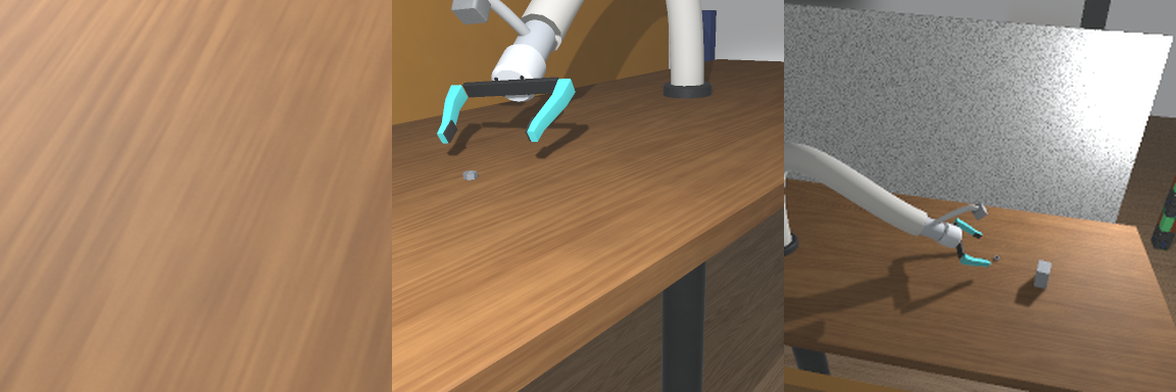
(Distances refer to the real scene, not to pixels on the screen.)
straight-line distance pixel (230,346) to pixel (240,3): 13.5 centimetres
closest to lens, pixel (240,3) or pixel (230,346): pixel (230,346)
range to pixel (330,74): 23.7 centimetres
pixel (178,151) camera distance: 22.0 centimetres
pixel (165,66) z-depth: 24.5 centimetres
